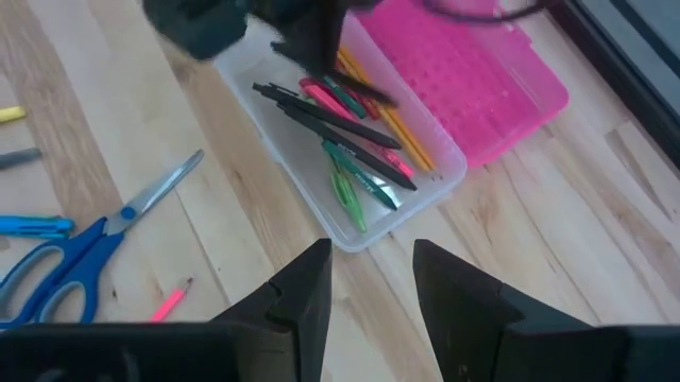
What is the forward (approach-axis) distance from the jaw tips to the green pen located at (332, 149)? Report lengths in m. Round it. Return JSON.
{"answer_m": 0.20}
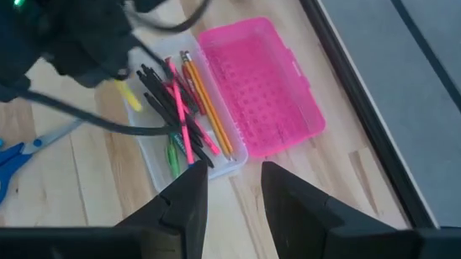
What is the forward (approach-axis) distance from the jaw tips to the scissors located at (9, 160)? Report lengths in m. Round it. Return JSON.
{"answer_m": 0.22}
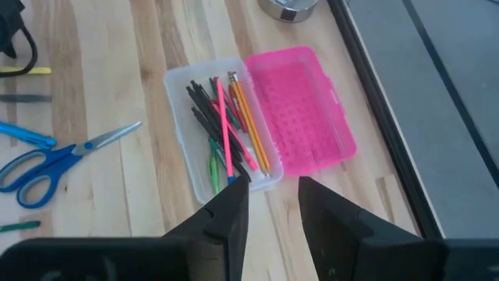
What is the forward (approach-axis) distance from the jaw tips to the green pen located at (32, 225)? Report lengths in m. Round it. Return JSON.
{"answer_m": 0.17}
